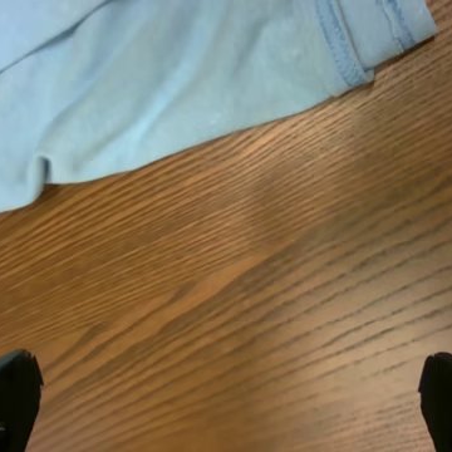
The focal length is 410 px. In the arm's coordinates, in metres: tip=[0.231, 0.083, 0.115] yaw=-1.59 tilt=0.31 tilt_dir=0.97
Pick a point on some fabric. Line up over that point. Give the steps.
Fabric: at (39, 93)
Spot straight below the gripper: (293, 230)
Error right in the image ≈ -0.149 m
Error up in the image ≈ 0.070 m
Image right, in the arm's axes = (cos(yaw), sin(yaw)) = (cos(-1.59), sin(-1.59)) = (-0.019, -1.000)
Image up, in the arm's axes = (-sin(yaw), cos(yaw)) = (1.000, -0.019)
Move = error right × image right + error up × image up = -0.149 × (-0.019, -1.000) + 0.070 × (1.000, -0.019) = (0.073, 0.148) m
Goal = tip + move = (0.231, 0.083) + (0.073, 0.148) = (0.304, 0.231) m
Distance to move = √(0.073² + 0.148²) = 0.165 m
Lined up to begin with (within 0.02 m)? 0.165 ≥ 0.02, so no
